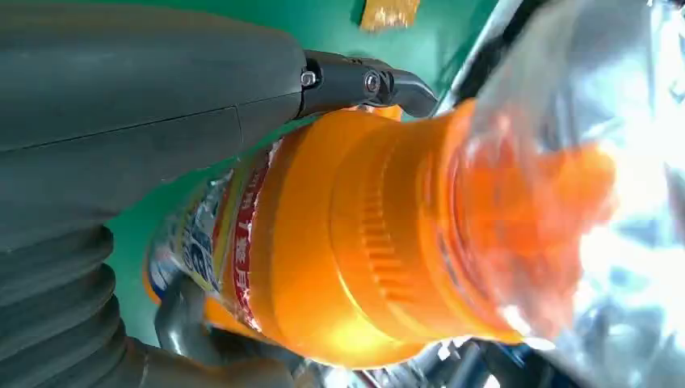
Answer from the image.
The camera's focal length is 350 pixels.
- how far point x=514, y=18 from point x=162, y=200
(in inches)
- I get 34.6in.
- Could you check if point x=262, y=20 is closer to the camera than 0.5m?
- yep
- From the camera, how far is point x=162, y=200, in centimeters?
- I'd estimate 34.8cm.
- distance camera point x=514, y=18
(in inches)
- 32.8in, roughly.
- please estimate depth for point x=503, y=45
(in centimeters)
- The depth is 80.8cm.
